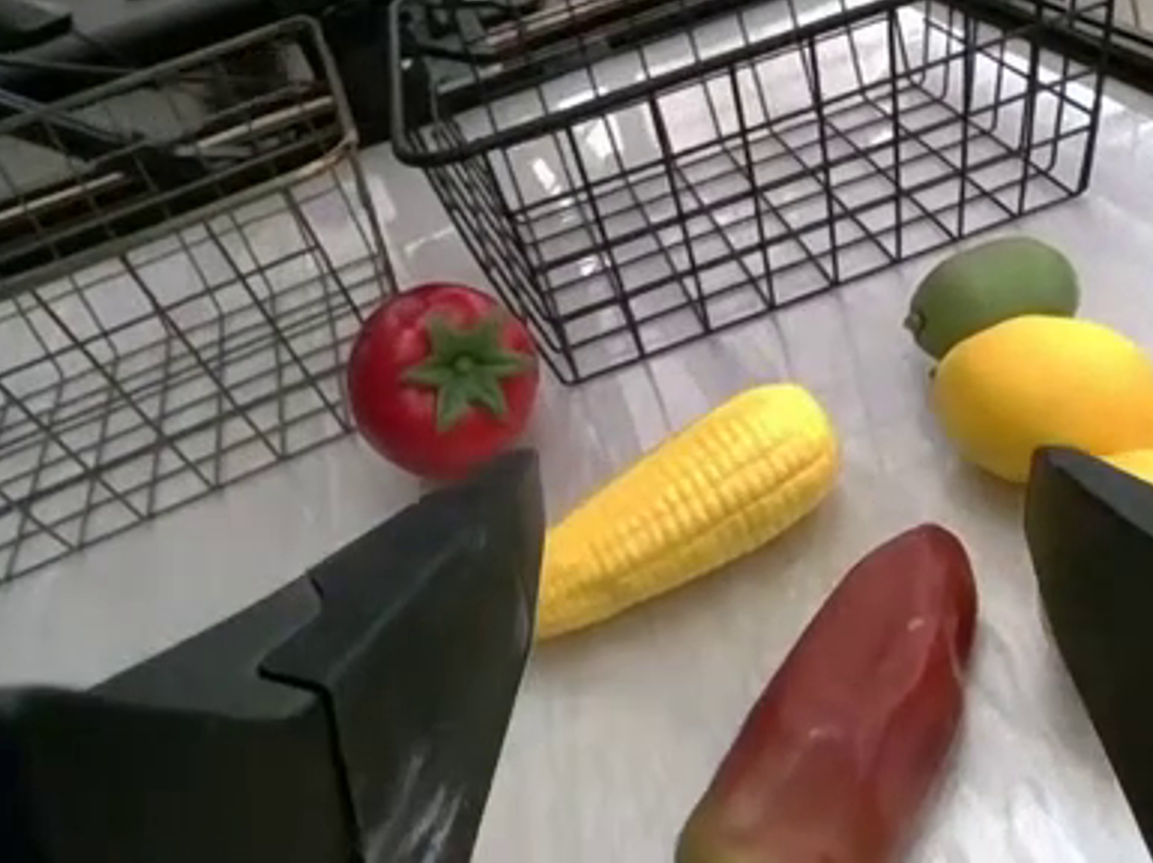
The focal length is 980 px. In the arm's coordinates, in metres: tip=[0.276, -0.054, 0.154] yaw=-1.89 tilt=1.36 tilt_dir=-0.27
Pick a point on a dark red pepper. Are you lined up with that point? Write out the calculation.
Dark red pepper: at (849, 681)
Spot straight below the gripper: below the picture
Offset right in the picture ≈ -0.003 m
Offset up in the picture ≈ 0.067 m
Picture right, in the arm's axes = (cos(yaw), sin(yaw)) = (cos(-1.89), sin(-1.89)) = (-0.314, -0.949)
Picture up, in the arm's axes = (-sin(yaw), cos(yaw)) = (0.949, -0.314)
Move = offset right × picture right + offset up × picture up = -0.003 × (-0.314, -0.949) + 0.067 × (0.949, -0.314) = (0.065, -0.018) m
Target = tip + move = (0.276, -0.054) + (0.065, -0.018) = (0.341, -0.072) m
Length of the move = √(0.065² + (-0.018)²) = 0.067 m
Lined up (within 0.02 m)? 0.067 ≥ 0.02, so no
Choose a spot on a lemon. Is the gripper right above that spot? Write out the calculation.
Lemon: at (1052, 394)
Spot straight below the gripper: below the picture
Offset right in the picture ≈ 0.067 m
Offset up in the picture ≈ 0.143 m
Picture right, in the arm's axes = (cos(yaw), sin(yaw)) = (cos(-1.89), sin(-1.89)) = (-0.314, -0.949)
Picture up, in the arm's axes = (-sin(yaw), cos(yaw)) = (0.949, -0.314)
Move = offset right × picture right + offset up × picture up = 0.067 × (-0.314, -0.949) + 0.143 × (0.949, -0.314) = (0.115, -0.108) m
Target = tip + move = (0.276, -0.054) + (0.115, -0.108) = (0.391, -0.162) m
Length of the move = √(0.115² + (-0.108)²) = 0.158 m
Lined up (within 0.02 m)? 0.158 ≥ 0.02, so no
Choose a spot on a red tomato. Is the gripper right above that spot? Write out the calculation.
Red tomato: at (444, 373)
Spot straight below the gripper: below the picture
Offset right in the picture ≈ -0.124 m
Offset up in the picture ≈ 0.197 m
Picture right, in the arm's axes = (cos(yaw), sin(yaw)) = (cos(-1.89), sin(-1.89)) = (-0.314, -0.949)
Picture up, in the arm's axes = (-sin(yaw), cos(yaw)) = (0.949, -0.314)
Move = offset right × picture right + offset up × picture up = -0.124 × (-0.314, -0.949) + 0.197 × (0.949, -0.314) = (0.226, 0.056) m
Target = tip + move = (0.276, -0.054) + (0.226, 0.056) = (0.502, 0.002) m
Length of the move = √(0.226² + 0.056²) = 0.233 m
Lined up (within 0.02 m)? 0.233 ≥ 0.02, so no
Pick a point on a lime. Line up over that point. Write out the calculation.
Lime: at (989, 286)
Spot straight below the gripper: below the picture
Offset right in the picture ≈ 0.065 m
Offset up in the picture ≈ 0.205 m
Picture right, in the arm's axes = (cos(yaw), sin(yaw)) = (cos(-1.89), sin(-1.89)) = (-0.314, -0.949)
Picture up, in the arm's axes = (-sin(yaw), cos(yaw)) = (0.949, -0.314)
Move = offset right × picture right + offset up × picture up = 0.065 × (-0.314, -0.949) + 0.205 × (0.949, -0.314) = (0.174, -0.126) m
Target = tip + move = (0.276, -0.054) + (0.174, -0.126) = (0.450, -0.180) m
Length of the move = √(0.174² + (-0.126)²) = 0.215 m
Lined up before the move (within 0.02 m)? 0.215 ≥ 0.02, so no
